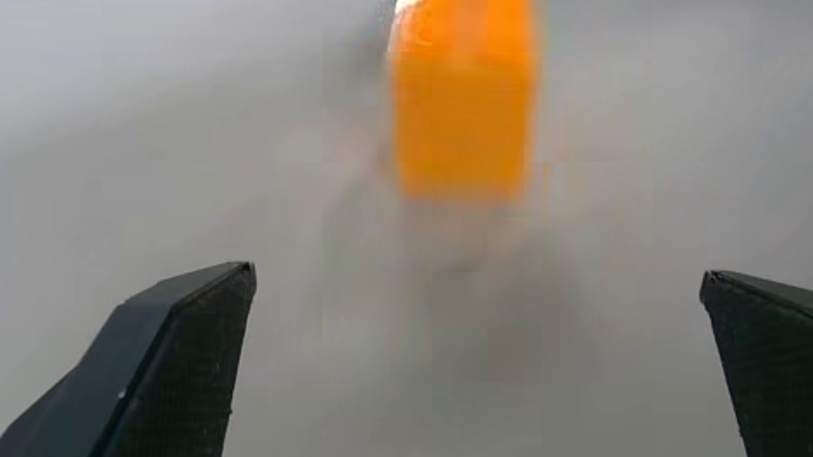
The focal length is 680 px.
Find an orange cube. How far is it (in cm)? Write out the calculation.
Pixel: (445, 54)
Opposite edges: (391, 86), (534, 86)
Apparent size = 534 - 391 = 143 px
Physical size ≈ 3.4 cm
Depth = focal length · physical size / apparent size = 680 · 3.4 / 143 = 16.2 cm
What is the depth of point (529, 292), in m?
0.16
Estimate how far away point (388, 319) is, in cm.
15.1
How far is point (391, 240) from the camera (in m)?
0.17
